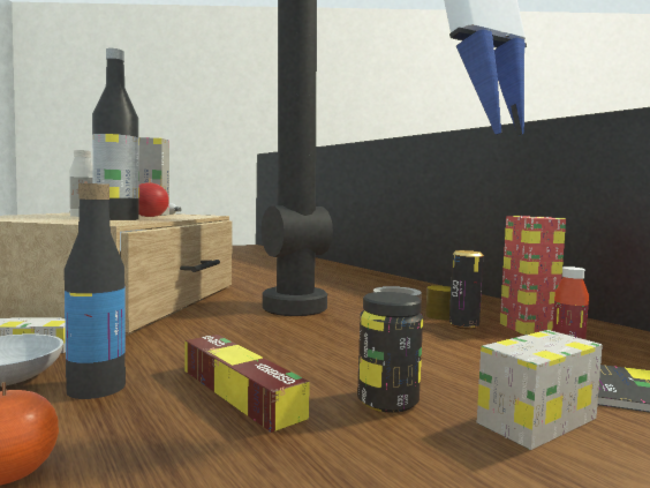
Question: Find the distance between point x=108, y=88 and the camera. Report lengths in centimeters. Round it.
Answer: 84 cm

Question: What's the range from the camera to point x=295, y=181? Report lengths in centimeters. Round it.
Answer: 89 cm

Question: I want to know how far the bottle at pixel x=571, y=303 is from the camera. Report lengths in centimeters. Round it.
Answer: 69 cm

Question: How far does the camera sit from point x=568, y=315? Report lengths in centimeters. Round it.
Answer: 70 cm

